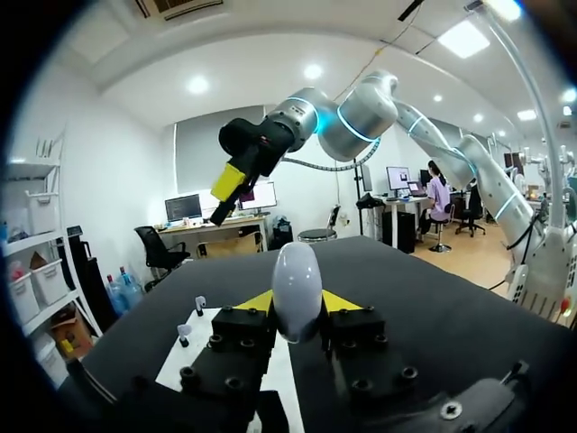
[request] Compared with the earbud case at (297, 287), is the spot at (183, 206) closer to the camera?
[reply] no
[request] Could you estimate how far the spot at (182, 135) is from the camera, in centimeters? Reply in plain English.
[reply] The spot at (182, 135) is at a depth of 260 cm.
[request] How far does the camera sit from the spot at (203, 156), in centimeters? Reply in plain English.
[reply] The spot at (203, 156) appears at a camera distance of 269 cm.
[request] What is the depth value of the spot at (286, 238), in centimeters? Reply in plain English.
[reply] The distance from the camera to the spot at (286, 238) comes out to 251 cm.
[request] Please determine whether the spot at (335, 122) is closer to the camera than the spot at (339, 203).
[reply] yes
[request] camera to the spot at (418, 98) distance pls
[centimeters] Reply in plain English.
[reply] Seen from the camera, the spot at (418, 98) lies at a depth of 233 cm.
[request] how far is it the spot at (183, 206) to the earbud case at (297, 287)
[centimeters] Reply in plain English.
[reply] Measured point to point, the spot at (183, 206) and the earbud case at (297, 287) are 296 cm apart.
